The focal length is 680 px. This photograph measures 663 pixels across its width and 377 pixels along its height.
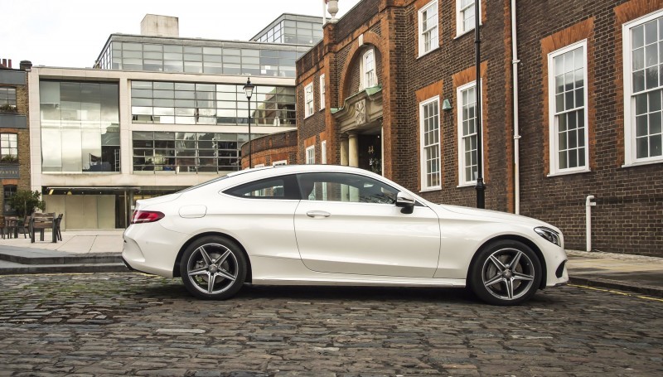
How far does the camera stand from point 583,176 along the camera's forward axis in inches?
531

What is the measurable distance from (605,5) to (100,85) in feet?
144

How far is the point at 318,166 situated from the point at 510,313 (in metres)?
2.60

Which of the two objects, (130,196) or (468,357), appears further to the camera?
(130,196)

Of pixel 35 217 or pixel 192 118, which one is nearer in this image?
pixel 35 217

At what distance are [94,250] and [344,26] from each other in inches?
641

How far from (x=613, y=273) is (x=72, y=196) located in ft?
151

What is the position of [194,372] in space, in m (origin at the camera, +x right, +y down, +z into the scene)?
(-0.87, 1.17, 4.34)

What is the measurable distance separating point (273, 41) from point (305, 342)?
67157 mm

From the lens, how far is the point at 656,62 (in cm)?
1170

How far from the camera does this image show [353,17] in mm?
25922

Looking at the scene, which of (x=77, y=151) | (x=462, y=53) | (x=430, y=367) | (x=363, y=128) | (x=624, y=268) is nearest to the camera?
(x=430, y=367)

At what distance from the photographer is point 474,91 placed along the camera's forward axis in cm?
1769

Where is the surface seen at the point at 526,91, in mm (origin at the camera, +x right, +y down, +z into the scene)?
(4410, -2191, 15469)

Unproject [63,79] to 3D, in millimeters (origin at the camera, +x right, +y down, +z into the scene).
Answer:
(-19224, -7785, 49094)

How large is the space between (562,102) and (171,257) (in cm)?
989

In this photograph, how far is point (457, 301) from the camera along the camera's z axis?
742 centimetres

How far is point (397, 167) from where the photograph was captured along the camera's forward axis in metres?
21.8

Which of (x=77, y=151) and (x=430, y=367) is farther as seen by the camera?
(x=77, y=151)

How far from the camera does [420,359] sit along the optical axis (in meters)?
4.71

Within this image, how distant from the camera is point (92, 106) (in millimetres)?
50031

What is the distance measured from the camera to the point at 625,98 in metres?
12.3

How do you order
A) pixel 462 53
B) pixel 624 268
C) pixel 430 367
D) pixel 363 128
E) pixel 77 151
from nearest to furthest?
pixel 430 367
pixel 624 268
pixel 462 53
pixel 363 128
pixel 77 151
